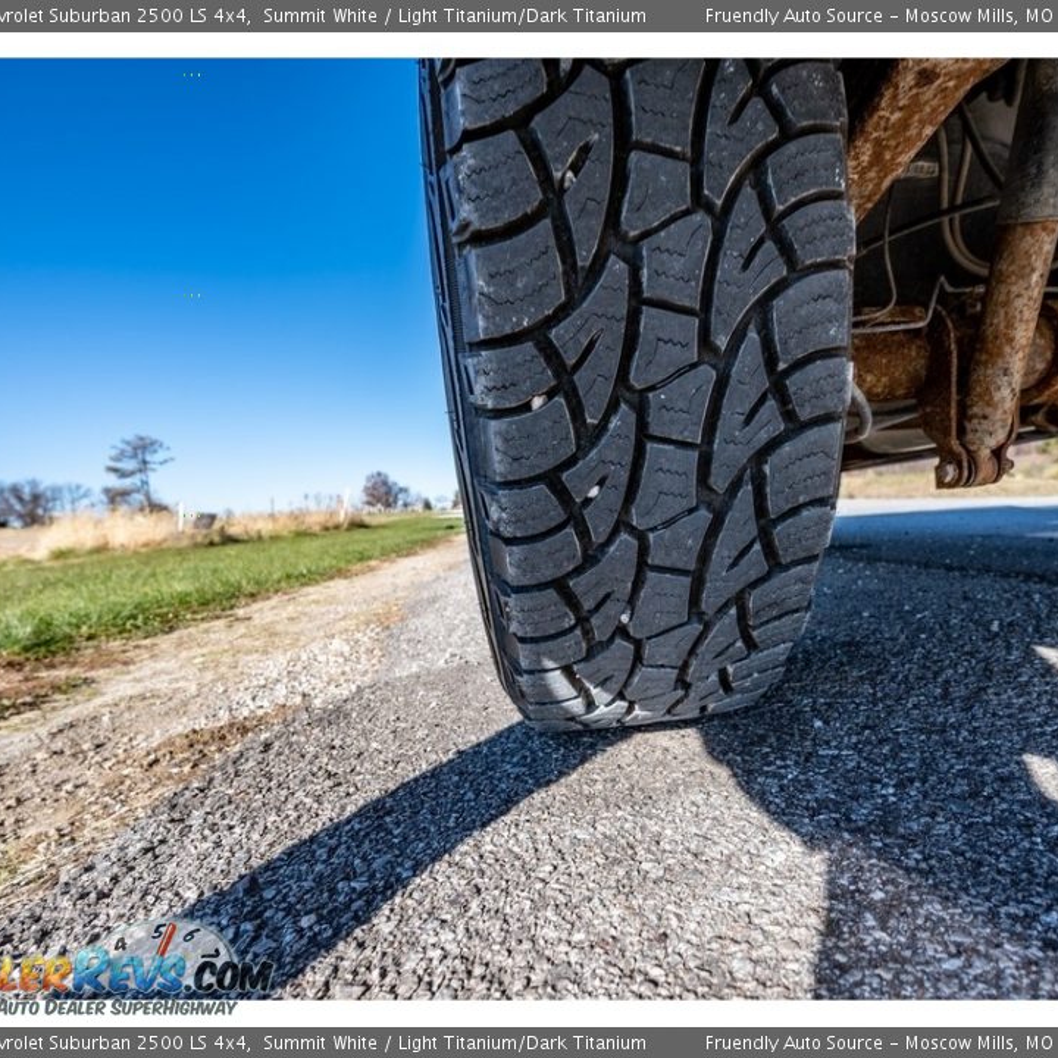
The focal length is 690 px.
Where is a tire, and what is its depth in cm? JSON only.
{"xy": [644, 371], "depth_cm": 44.3}
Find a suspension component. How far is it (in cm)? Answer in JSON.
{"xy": [1023, 256], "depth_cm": 57.2}
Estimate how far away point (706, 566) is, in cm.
51.1
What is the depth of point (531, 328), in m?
0.417
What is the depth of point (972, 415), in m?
0.689
